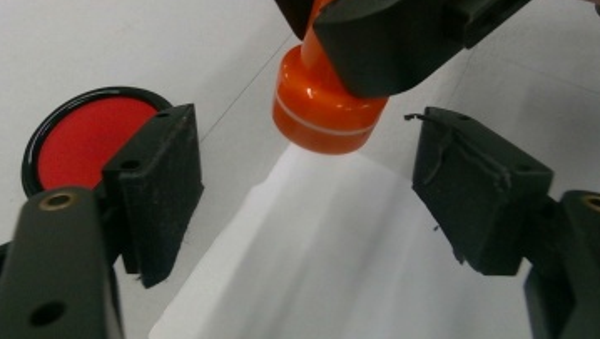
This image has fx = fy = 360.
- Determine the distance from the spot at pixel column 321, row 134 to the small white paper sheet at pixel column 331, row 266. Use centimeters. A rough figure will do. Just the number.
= 8
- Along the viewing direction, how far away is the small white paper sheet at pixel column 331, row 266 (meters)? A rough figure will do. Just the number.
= 0.14
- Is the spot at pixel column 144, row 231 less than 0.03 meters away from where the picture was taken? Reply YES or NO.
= NO.
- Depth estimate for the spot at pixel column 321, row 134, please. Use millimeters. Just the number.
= 80
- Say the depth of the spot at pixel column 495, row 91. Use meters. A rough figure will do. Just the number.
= 0.19
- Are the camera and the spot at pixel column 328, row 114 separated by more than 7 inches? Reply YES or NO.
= NO.
